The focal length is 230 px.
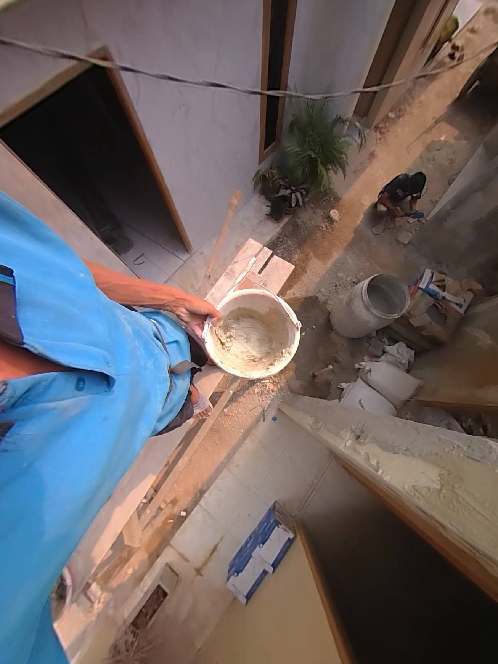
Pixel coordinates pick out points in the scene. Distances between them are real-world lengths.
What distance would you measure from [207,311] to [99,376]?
34.2 cm

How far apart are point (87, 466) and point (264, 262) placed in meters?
1.58

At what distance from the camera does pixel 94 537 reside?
1213 millimetres

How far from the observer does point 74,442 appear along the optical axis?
195 millimetres

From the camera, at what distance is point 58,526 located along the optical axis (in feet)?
0.54

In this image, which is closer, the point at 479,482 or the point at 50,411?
the point at 50,411

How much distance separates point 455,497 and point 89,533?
1.65 m

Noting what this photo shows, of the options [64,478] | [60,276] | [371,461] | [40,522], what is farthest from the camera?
[371,461]

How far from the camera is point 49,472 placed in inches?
6.77

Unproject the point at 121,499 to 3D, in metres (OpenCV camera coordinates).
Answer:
(-0.719, 0.945, 1.280)

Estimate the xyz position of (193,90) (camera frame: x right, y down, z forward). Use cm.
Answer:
(-46.7, -204.9, 193.1)

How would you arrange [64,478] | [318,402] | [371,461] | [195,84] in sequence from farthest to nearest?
[195,84]
[318,402]
[371,461]
[64,478]

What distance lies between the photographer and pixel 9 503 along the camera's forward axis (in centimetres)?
14.7

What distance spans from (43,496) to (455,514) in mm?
653

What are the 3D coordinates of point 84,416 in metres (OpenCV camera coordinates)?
(-0.152, 0.078, 0.210)

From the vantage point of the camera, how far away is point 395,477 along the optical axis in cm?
61.7

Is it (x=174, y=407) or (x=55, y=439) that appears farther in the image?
(x=174, y=407)

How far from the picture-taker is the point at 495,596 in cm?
109.7

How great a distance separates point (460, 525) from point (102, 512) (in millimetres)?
1597

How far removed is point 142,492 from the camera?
1.29 meters

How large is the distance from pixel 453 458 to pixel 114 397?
2.285 ft

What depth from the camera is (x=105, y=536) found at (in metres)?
1.23
